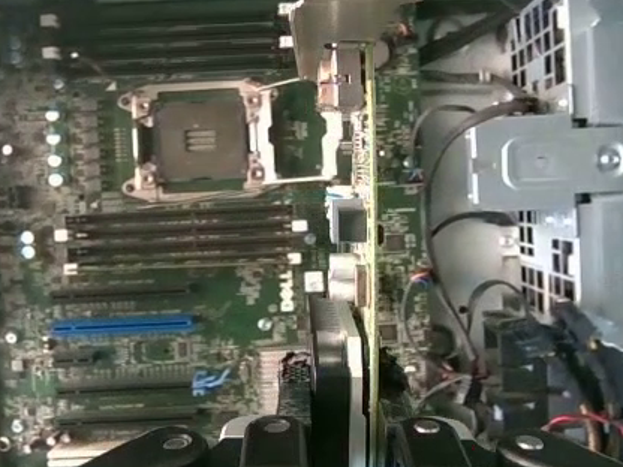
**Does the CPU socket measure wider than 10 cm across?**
No.

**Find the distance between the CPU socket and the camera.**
Approx. 37.9 cm.

